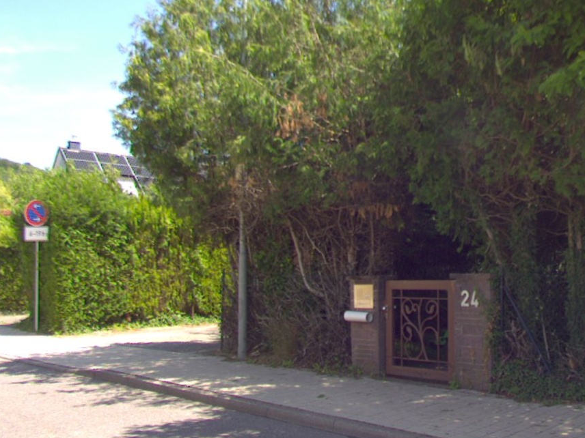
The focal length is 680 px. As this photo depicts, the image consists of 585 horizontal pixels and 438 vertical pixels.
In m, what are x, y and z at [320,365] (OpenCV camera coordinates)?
(0.39, 1.95, 9.32)

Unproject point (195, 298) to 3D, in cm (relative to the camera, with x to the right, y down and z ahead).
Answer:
(-238, 198, 1794)

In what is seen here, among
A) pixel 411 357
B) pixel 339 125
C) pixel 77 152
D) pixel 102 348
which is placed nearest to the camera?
pixel 339 125

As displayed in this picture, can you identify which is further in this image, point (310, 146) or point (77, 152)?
point (77, 152)

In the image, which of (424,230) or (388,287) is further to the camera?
(424,230)

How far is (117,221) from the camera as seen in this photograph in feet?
55.8

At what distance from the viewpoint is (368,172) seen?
8.30 m

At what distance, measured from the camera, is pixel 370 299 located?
860 cm

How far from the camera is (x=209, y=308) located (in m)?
18.2

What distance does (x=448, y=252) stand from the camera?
41.8 ft

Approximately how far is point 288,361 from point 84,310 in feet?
26.5

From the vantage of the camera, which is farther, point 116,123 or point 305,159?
point 116,123

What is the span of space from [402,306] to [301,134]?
2990 mm

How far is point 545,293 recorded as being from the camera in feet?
23.9

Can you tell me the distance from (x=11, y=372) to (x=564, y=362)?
8.22 m

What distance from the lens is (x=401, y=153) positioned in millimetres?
7817

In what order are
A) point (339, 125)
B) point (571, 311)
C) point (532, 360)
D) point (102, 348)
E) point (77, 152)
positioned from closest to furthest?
point (532, 360) → point (571, 311) → point (339, 125) → point (102, 348) → point (77, 152)

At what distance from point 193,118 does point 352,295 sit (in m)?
3.68

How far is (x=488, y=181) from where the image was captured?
6.83 meters

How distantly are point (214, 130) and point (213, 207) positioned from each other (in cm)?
185

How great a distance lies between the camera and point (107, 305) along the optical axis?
16.8 m

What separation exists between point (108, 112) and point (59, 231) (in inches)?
200

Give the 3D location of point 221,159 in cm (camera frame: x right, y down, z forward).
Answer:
(-104, -88, 1084)
